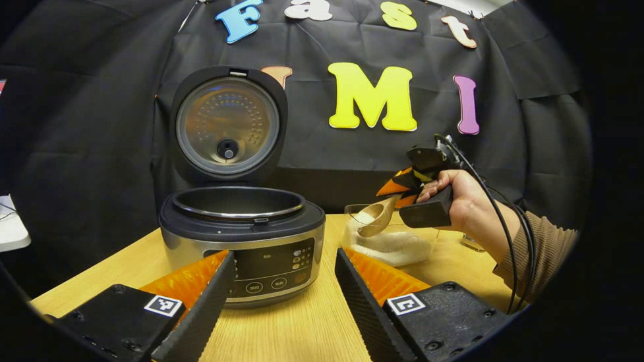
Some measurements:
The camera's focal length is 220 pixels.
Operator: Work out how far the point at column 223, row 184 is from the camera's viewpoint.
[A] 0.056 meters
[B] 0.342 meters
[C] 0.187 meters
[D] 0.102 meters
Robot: B
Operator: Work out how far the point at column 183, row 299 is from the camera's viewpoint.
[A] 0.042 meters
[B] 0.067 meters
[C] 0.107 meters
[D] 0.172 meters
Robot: B
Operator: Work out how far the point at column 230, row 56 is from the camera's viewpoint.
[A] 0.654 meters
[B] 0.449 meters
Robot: A
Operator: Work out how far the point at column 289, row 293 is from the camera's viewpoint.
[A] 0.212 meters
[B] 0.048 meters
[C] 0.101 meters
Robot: A
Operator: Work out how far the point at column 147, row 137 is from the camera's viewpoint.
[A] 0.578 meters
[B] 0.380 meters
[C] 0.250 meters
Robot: A
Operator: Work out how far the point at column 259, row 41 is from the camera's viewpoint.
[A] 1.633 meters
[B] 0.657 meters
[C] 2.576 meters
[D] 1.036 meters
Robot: B
